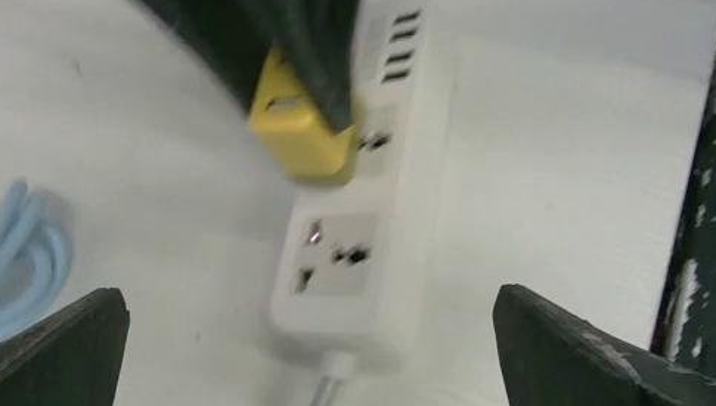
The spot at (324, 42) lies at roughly 206 mm from the camera.
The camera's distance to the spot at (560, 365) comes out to 112 mm.
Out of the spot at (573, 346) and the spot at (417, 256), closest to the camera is the spot at (573, 346).
